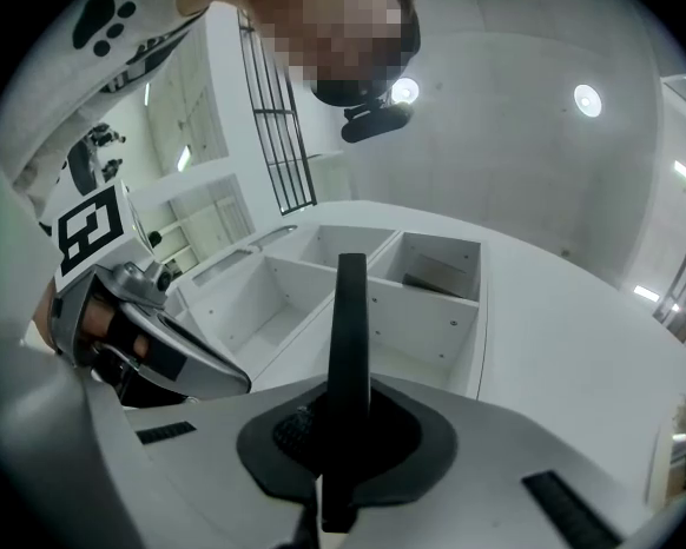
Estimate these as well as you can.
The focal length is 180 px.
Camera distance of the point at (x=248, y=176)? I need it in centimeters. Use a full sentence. In camera coordinates, the point at (x=248, y=176) has a depth of 229.3 centimeters.
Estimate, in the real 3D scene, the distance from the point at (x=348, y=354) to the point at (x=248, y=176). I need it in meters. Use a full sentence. The distance from the point at (x=348, y=354) to the point at (x=248, y=176) is 3.008 meters.
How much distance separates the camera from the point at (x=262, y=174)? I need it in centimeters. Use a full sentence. The camera is separated from the point at (x=262, y=174) by 245.7 centimeters.
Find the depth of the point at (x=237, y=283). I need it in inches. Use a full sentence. Measured from the camera, the point at (x=237, y=283) is 24.2 inches away.
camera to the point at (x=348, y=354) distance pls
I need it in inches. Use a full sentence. In camera coordinates, the point at (x=348, y=354) has a depth of 3.2 inches.
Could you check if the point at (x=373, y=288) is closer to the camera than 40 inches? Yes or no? yes
